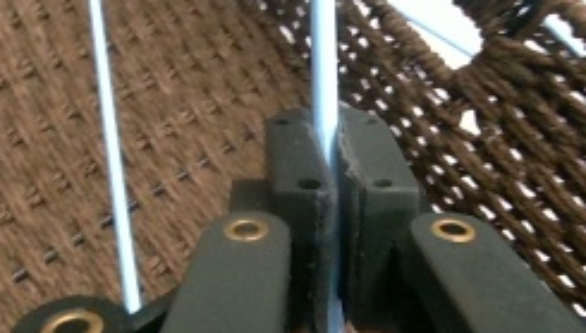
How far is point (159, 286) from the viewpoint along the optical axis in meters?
0.189

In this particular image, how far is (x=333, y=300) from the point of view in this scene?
0.095 metres

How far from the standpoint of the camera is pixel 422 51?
214 millimetres

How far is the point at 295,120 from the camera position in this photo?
0.370 feet

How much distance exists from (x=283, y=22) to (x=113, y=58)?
0.085 m

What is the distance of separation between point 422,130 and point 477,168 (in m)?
0.028

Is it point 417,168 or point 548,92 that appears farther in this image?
point 417,168

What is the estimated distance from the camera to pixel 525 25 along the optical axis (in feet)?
0.595

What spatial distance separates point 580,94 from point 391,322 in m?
0.130

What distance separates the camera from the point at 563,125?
18.6 centimetres

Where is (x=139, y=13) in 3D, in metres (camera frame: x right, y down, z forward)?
(-0.072, -0.072, 0.248)

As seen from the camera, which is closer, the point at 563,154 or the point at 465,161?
the point at 563,154

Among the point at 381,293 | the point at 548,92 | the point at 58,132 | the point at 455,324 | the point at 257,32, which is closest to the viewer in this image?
the point at 455,324

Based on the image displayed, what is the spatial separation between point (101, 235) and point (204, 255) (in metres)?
0.134

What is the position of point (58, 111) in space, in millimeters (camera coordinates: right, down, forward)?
(-95, -22, 210)

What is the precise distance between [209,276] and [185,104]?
0.174 m

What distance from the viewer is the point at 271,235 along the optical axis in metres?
0.077

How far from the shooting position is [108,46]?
0.232 meters

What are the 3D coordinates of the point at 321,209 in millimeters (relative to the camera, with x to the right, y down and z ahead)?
(5, 7, 86)

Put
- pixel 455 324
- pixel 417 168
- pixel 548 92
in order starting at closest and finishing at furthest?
pixel 455 324 < pixel 548 92 < pixel 417 168

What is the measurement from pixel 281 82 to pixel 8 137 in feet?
0.402

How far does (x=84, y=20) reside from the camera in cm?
23.5
